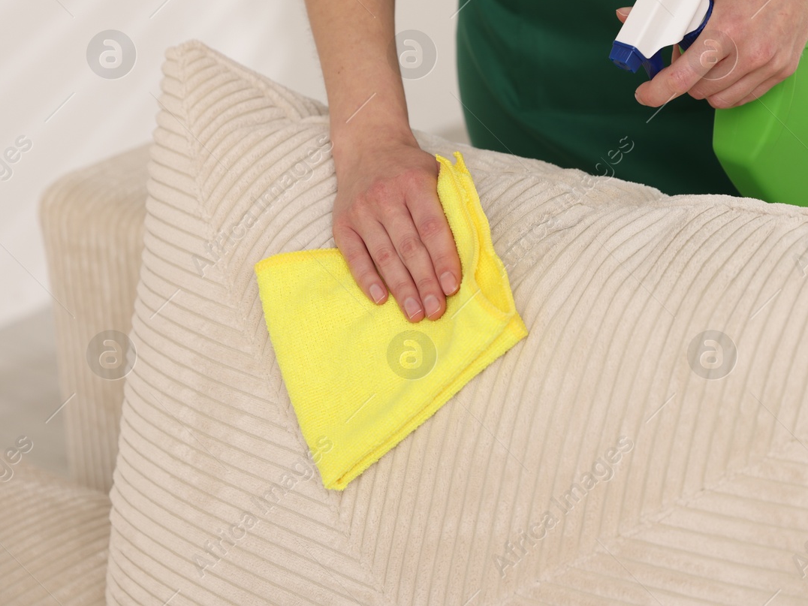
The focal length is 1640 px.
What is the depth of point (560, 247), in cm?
123.3
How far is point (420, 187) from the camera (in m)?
1.285
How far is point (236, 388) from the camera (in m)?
1.268
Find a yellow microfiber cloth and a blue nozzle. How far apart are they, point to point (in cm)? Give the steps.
Yellow microfiber cloth: pixel (379, 345), depth ≈ 122.5 cm
Blue nozzle: pixel (655, 61), depth ≈ 123.8 cm
Offset across the image ≈ 29.8 cm
Depth offset = 123.8 - 122.5 = 1.3 cm
Straight-line distance = sqrt(offset across the image^2 + depth offset^2) = sqrt(29.8^2 + 1.3^2) = 29.8 cm
